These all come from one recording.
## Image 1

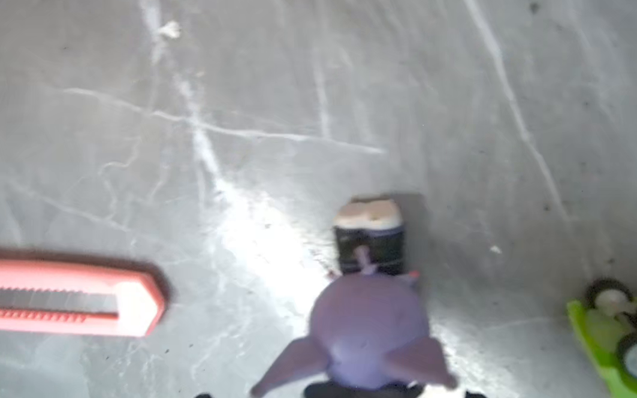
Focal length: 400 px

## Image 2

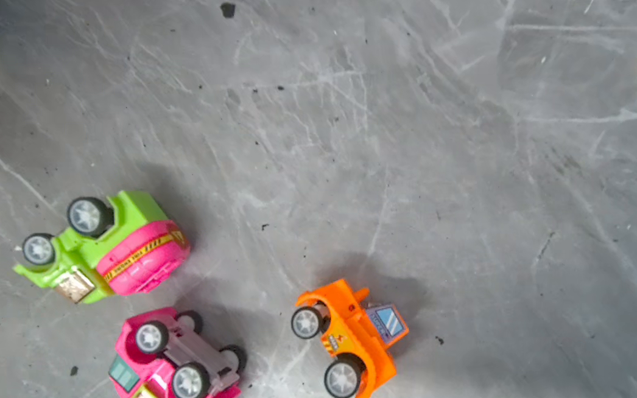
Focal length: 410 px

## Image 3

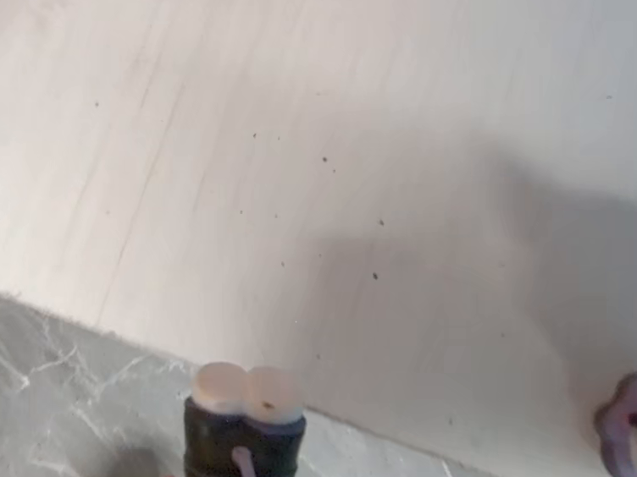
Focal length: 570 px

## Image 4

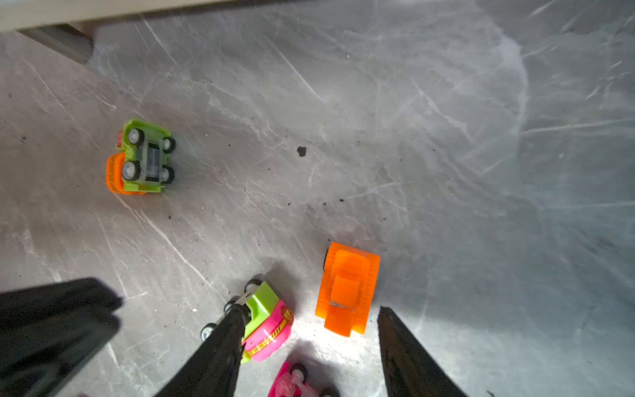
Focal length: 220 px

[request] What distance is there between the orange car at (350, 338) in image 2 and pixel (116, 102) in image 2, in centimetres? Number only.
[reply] 14.4
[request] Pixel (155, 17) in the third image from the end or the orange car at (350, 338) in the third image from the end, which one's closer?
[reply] orange car at (350, 338) in the third image from the end
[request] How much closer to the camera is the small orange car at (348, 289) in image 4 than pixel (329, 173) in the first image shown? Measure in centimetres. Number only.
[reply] 3.2
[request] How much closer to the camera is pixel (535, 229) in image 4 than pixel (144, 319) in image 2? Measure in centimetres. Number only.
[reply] 5.2
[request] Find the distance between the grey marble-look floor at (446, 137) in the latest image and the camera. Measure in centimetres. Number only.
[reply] 13.0
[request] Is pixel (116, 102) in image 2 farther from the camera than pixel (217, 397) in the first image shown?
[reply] yep
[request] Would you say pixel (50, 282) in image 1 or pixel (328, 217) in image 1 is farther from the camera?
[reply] pixel (50, 282) in image 1
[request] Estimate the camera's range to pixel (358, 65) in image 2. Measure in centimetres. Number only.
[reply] 18.7
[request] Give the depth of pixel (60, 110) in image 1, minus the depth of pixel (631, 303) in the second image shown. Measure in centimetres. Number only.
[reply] 2.7
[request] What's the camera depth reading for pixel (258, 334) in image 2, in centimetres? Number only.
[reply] 18.0
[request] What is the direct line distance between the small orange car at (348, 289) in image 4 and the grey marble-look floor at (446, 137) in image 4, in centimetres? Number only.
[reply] 9.8
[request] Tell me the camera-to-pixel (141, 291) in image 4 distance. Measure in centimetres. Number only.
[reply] 17.7
